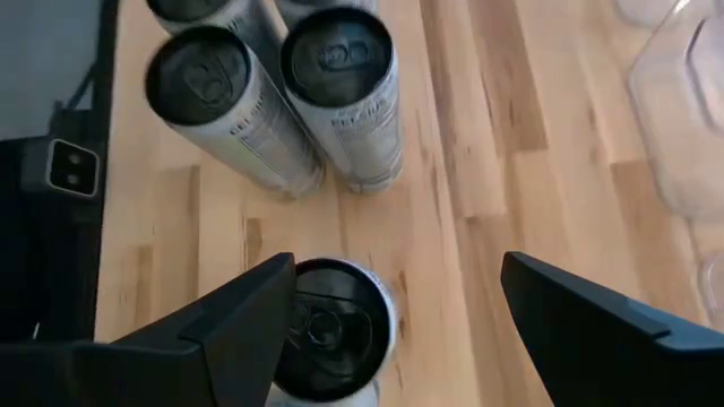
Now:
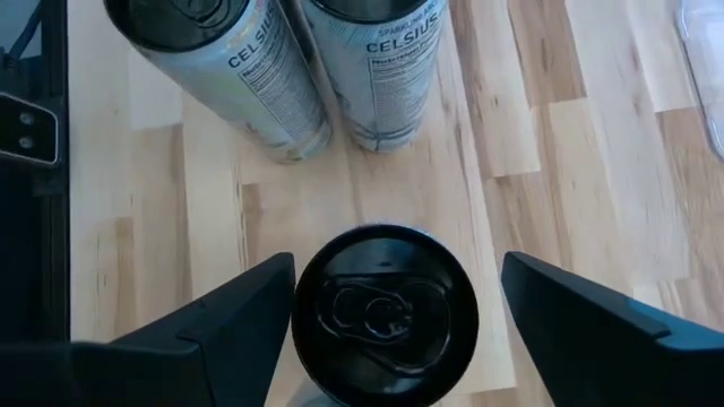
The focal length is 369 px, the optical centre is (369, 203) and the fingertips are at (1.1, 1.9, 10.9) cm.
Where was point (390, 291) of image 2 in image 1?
[333, 306]
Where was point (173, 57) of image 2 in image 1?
[190, 128]
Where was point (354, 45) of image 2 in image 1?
[323, 121]
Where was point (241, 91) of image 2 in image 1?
[241, 150]
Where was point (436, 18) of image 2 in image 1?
[385, 101]
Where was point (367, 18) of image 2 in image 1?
[329, 104]
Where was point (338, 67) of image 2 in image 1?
[316, 133]
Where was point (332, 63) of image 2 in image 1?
[311, 130]
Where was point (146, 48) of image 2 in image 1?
[171, 122]
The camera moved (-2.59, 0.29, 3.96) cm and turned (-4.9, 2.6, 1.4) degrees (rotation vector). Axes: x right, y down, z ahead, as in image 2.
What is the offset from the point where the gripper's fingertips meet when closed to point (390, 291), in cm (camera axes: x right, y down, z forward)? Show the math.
Match in image 1: (333, 306)
Lens distortion: small
Without the rotation = (333, 306) rotated by (4.9, -2.6, -1.4) degrees = (319, 274)
Parallax in x = 319 − 390 = -71 px
Pixels from centre = 319 − 369 = -50 px
Depth = (focal length × move right − pixels from centre × move ahead) / parallax = (369 × (-2.59) − (-50) × 3.96) / (-71) = (-955.71 − (-198)) / (-71) = -757.71 / (-71) = 10.7 cm
Right of the camera = (x − centre x) × depth / focal length = (390 − 369) × 10.7 / 369 = 0.6 cm
Down from the camera = (y − centre y) × depth / focal length = (291 − 203) × 10.7 / 369 = 2.6 cm
From the fingertips = (right, down, depth) − fingertips = (0.6, 2.6, 10.7) − (1.1, 1.9, 10.9) = (-0.5, 0.7, -0.2) cm
Is that point where the fingertips would close? yes
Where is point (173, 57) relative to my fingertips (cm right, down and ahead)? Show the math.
Match in image 1: (190, 128)
Lens distortion: small
Without the rotation = (190, 128) rotated by (4.9, -2.6, -1.4) degrees = (162, 97)
Parallax in y = 97 − 57 = 40 px
Pixels from centre = 97 − 203 = -106 px
Depth = (focal length × move down − pixels from centre × move ahead) / parallax = (369 × 0.29 − (-106) × 3.96) / 40 = (107.01 − (-419.76)) / 40 = 526.77 / 40 = 13.2 cm
Right of the camera = (x − centre x) × depth / focal length = (173 − 369) × 13.2 / 369 = -7.0 cm
Down from the camera = (y − centre y) × depth / focal length = (57 − 203) × 13.2 / 369 = -5.2 cm
From the fingertips = (right, down, depth) − fingertips = (-7.0, -5.2, 13.2) − (1.1, 1.9, 10.9) = (-8.1, -7.1, 2.3) cm
Is that point where the fingertips would close? no
